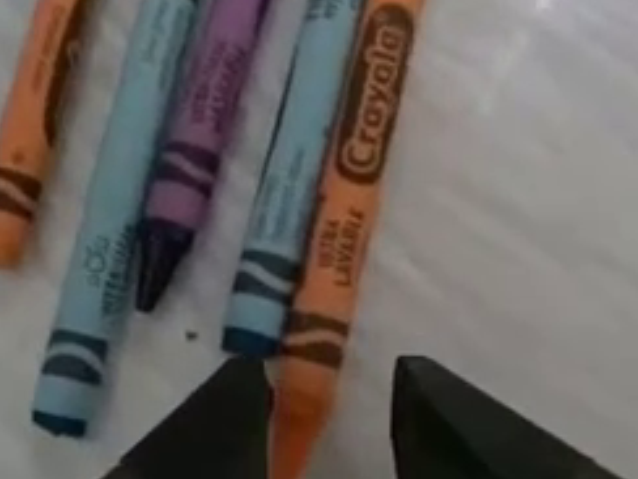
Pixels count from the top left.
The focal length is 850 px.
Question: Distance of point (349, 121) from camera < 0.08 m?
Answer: No

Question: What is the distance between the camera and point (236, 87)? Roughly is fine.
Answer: 13 cm

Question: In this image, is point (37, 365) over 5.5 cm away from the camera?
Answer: Yes

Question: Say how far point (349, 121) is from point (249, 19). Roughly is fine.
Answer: 2 cm

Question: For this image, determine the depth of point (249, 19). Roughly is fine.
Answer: 13 cm

